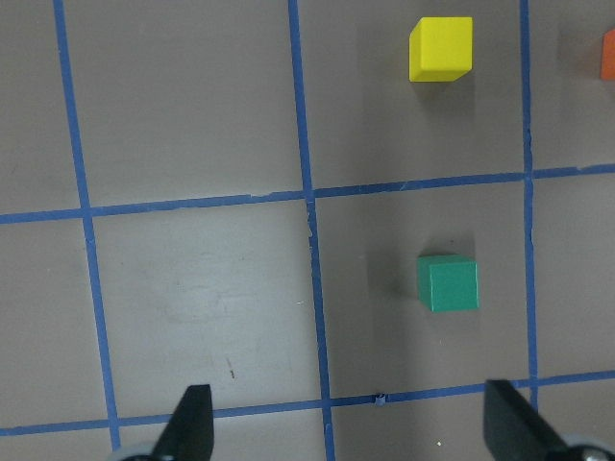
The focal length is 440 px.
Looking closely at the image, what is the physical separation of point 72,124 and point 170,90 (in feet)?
0.358

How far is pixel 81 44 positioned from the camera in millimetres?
458

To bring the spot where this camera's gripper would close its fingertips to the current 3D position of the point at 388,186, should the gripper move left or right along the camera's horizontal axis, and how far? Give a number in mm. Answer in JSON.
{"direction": "right", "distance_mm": 72}

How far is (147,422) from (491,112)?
51.3 centimetres

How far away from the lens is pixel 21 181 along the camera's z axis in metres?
0.470

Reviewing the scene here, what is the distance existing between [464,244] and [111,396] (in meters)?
0.429

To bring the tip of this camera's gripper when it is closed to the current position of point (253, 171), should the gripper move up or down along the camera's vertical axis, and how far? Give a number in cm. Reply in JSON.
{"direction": "up", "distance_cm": 12.1}

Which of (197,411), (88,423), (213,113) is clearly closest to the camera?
(197,411)

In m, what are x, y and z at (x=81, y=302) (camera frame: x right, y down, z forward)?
(-0.252, 0.079, 0.486)

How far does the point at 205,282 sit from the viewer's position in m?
0.488

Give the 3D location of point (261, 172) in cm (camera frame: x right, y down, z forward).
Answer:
(-5.4, -6.2, 47.8)

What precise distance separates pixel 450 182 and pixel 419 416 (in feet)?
0.883

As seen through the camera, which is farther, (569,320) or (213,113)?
(569,320)

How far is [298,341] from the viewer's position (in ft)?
1.636

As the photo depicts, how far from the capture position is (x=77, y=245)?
47.9 cm

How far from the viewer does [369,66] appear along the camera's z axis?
18.49 inches

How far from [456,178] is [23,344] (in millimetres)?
511

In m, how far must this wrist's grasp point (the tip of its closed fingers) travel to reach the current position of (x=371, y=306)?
0.342

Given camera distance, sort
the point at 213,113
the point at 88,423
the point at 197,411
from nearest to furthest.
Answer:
the point at 197,411
the point at 213,113
the point at 88,423

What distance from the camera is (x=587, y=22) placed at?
1.550ft

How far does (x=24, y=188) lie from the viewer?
18.55 inches

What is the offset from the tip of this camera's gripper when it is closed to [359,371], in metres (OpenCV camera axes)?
(0.043, 0.102, 0.344)

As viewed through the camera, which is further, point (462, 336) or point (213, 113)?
point (462, 336)

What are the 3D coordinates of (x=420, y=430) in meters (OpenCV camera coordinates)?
(0.126, 0.233, 0.514)

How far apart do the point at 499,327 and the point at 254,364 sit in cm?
28.0

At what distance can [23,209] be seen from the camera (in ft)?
1.554

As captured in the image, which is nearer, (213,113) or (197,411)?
(197,411)
